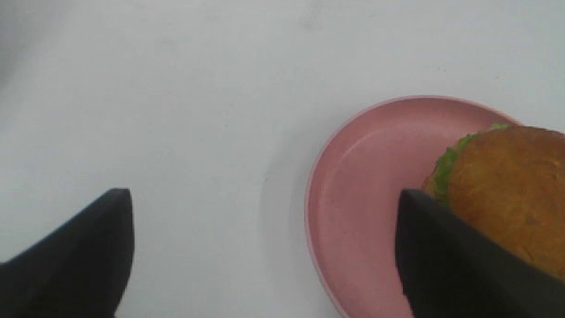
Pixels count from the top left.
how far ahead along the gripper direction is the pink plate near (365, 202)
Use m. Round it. approximately 0.20 meters
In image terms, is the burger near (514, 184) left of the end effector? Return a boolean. false
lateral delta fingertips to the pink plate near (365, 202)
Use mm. right: 78 millimeters
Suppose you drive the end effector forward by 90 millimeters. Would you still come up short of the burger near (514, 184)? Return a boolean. true
